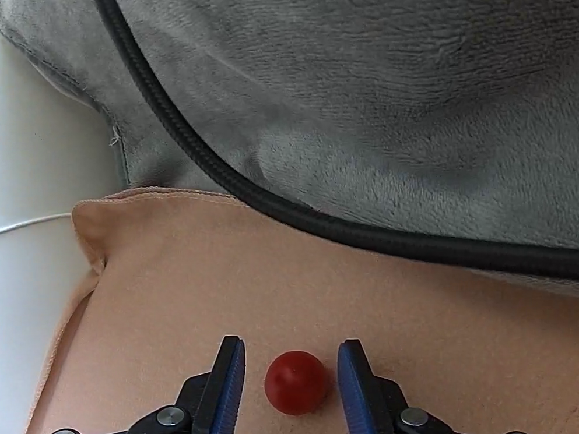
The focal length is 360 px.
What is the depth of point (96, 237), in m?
0.239
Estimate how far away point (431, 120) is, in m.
0.080
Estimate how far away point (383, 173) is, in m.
0.113
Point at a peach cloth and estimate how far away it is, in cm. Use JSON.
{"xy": [546, 356], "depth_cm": 9.6}
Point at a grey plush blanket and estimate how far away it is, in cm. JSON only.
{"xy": [401, 64], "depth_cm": 6.2}
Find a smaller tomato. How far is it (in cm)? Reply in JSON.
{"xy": [297, 383], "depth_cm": 12.3}
